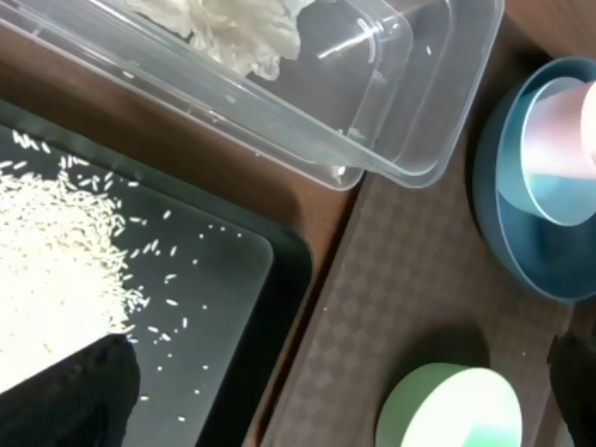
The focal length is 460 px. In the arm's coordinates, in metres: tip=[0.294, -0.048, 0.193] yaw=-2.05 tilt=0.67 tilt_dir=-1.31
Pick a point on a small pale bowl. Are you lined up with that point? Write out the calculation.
Small pale bowl: at (562, 201)
Where the gripper would land if it went straight down: (167, 245)
Offset right in the picture ≈ 0.295 m
Offset up in the picture ≈ 0.024 m
Picture right, in the arm's axes = (cos(yaw), sin(yaw)) = (cos(-2.05), sin(-2.05)) = (-0.461, -0.887)
Picture up, in the arm's axes = (-sin(yaw), cos(yaw)) = (0.887, -0.461)
Move = offset right × picture right + offset up × picture up = 0.295 × (-0.461, -0.887) + 0.024 × (0.887, -0.461) = (-0.115, -0.273) m
Goal = tip + move = (0.294, -0.048) + (-0.115, -0.273) = (0.179, -0.321) m
Distance to move = √((-0.115)² + (-0.273)²) = 0.296 m
Lined up (within 0.02 m)? 0.296 ≥ 0.02, so no
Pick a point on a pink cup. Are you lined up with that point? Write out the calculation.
Pink cup: at (592, 131)
Where the gripper would land if it went straight down: (167, 245)
Offset right in the picture ≈ 0.269 m
Offset up in the picture ≈ 0.075 m
Picture right, in the arm's axes = (cos(yaw), sin(yaw)) = (cos(-2.05), sin(-2.05)) = (-0.461, -0.887)
Picture up, in the arm's axes = (-sin(yaw), cos(yaw)) = (0.887, -0.461)
Move = offset right × picture right + offset up × picture up = 0.269 × (-0.461, -0.887) + 0.075 × (0.887, -0.461) = (-0.057, -0.273) m
Goal = tip + move = (0.294, -0.048) + (-0.057, -0.273) = (0.237, -0.321) m
Distance to move = √((-0.057)² + (-0.273)²) = 0.279 m
Lined up (within 0.02 m)? 0.279 ≥ 0.02, so no
